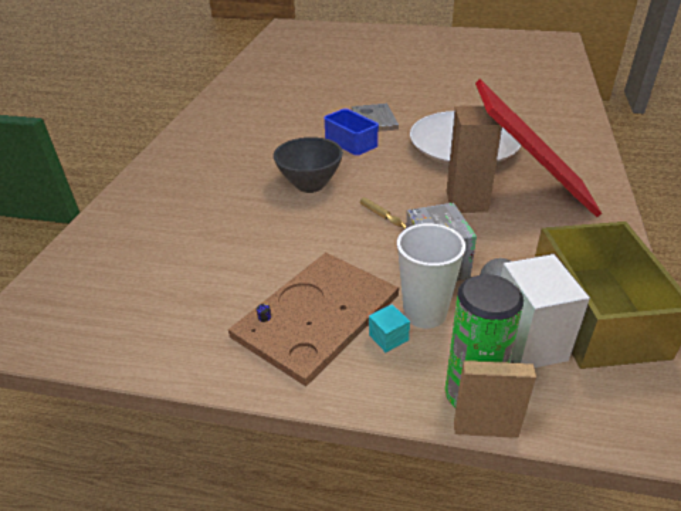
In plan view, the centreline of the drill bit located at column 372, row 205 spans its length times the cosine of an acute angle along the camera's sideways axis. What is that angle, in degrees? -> Approximately 49°.
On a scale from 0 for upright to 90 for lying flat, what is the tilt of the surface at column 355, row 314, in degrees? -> Approximately 90°.
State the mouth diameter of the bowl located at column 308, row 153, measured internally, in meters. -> Approximately 0.091 m.
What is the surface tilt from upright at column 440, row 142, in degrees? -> Approximately 90°.
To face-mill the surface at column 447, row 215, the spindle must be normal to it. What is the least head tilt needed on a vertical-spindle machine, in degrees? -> Approximately 0°.
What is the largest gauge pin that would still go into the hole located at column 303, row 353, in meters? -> Approximately 0.029 m.
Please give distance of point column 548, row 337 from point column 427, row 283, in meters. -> Approximately 0.125 m.
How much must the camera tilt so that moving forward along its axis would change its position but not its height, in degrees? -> Approximately 39°.
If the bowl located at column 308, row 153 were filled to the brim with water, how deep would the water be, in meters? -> Approximately 0.050 m.
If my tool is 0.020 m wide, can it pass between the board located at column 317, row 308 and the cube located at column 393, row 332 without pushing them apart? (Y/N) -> N.
